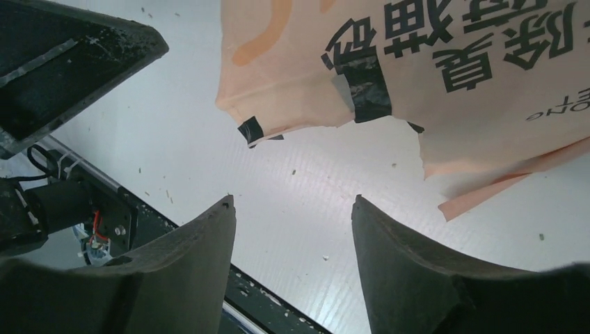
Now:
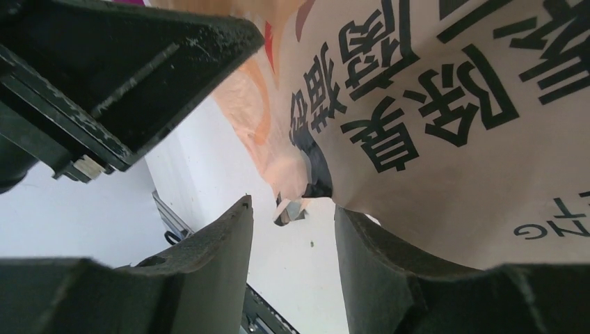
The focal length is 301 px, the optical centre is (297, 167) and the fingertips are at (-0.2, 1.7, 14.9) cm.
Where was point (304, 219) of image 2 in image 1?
[283, 141]
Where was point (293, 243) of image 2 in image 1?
[265, 170]
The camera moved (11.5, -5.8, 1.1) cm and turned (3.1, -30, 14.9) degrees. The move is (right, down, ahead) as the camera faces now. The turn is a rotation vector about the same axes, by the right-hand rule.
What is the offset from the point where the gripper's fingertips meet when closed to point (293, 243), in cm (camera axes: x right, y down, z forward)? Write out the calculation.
In image 1: (265, 170)
Lens distortion: small
Corrected for the turn = (265, 170) rotated by (-3.1, 30, -14.9) degrees = (433, 174)
Shift in x = 433 - 293 = 140 px
Pixels from centre = 433 - 297 = 136 px
Depth = (focal length * move right - pixels from centre * move ahead) / shift = (301 * 11.5 - 136 * 1.1) / 140 = (3461.5 - 149.6) / 140 = 3311.9 / 140 = 23.7 cm
Right of the camera = (x - centre x) * depth / focal length = (293 - 297) * 23.7 / 301 = -0.3 cm
Down from the camera = (y - centre y) * depth / focal length = (243 - 167) * 23.7 / 301 = 6.0 cm
From the fingertips = (right, down, depth) - fingertips = (-0.3, 6.0, 23.7) - (-0.2, 1.7, 14.9) = (-0.1, 4.3, 8.8) cm
Between the fingers? no
